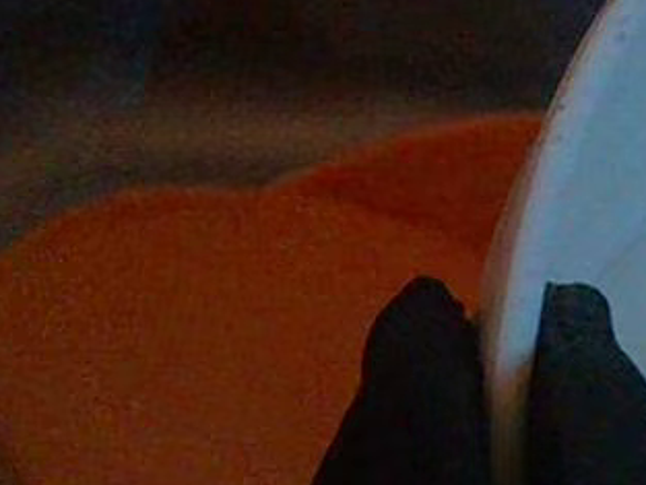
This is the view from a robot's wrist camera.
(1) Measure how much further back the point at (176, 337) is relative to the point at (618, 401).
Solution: About 7.1 inches.
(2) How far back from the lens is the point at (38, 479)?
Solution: About 9.2 inches.
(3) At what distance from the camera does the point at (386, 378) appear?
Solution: About 2.9 inches.
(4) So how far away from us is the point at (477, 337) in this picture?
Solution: About 3.2 inches.
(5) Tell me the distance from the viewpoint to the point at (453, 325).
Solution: About 3.1 inches.
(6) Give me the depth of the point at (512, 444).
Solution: About 2.9 inches.
